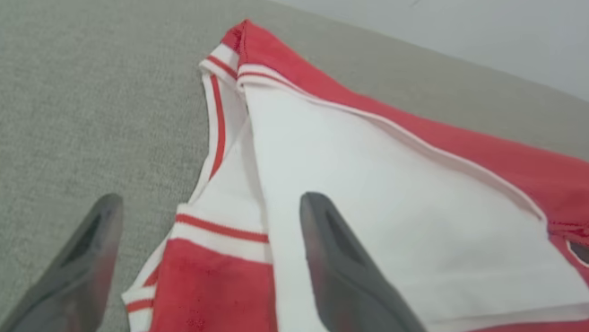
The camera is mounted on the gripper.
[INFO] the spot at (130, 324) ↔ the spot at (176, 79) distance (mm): 145
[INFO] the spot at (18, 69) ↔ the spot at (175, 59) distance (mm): 88
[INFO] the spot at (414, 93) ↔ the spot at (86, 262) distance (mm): 298
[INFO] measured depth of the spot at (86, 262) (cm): 7.7
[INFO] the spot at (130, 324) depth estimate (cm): 13.8
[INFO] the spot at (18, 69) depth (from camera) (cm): 20.0
